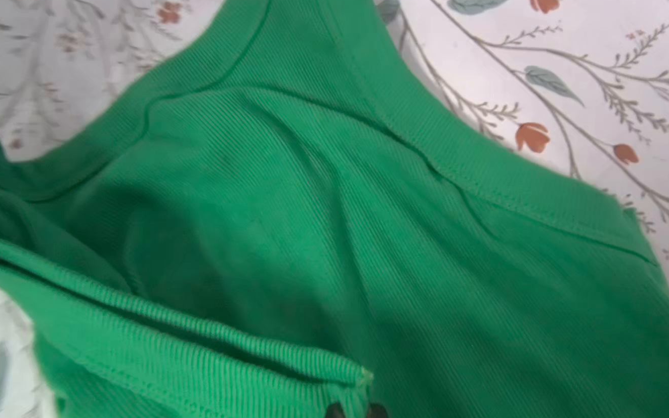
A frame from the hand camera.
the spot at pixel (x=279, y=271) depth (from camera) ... 14.8 cm
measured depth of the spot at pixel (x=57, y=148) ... 18.3 cm
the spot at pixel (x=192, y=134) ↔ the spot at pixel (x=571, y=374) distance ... 18.6 cm
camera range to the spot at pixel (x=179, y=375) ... 11.1 cm
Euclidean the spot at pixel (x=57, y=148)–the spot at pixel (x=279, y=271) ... 13.2 cm
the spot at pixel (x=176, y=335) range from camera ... 11.5 cm
